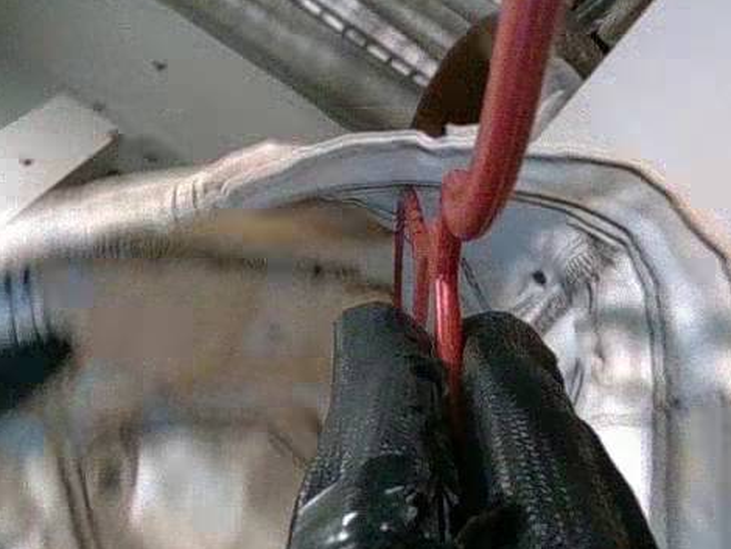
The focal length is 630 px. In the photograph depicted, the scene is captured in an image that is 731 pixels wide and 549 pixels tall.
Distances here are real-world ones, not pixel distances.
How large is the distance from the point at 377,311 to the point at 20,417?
19.6 cm

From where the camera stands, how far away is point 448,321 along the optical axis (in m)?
0.086

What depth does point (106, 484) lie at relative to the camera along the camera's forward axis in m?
0.247

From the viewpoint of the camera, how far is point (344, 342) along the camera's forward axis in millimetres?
84

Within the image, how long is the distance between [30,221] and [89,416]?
0.250 ft

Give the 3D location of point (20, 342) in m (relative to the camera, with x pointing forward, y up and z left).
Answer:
(0.223, -0.024, 0.118)

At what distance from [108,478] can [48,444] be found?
0.025 m

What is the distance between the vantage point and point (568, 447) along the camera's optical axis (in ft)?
0.205

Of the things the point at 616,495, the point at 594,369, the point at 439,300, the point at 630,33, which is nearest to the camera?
the point at 616,495

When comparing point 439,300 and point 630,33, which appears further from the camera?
point 630,33

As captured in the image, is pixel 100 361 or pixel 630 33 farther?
pixel 630 33

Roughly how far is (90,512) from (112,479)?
13mm

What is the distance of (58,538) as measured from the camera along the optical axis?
0.771ft

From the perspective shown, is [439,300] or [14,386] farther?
[14,386]

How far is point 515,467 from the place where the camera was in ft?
0.203

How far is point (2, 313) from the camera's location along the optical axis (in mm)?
216

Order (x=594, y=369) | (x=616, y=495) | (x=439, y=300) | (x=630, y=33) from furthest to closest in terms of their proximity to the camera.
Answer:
(x=630, y=33)
(x=594, y=369)
(x=439, y=300)
(x=616, y=495)

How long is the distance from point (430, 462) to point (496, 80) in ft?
0.126

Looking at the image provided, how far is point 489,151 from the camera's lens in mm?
66

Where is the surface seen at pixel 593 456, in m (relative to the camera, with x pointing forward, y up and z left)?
(0.063, -0.018, -0.023)

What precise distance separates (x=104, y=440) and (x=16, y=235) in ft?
0.284

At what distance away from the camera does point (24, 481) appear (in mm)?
235

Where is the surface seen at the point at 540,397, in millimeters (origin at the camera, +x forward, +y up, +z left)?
(69, -14, -19)
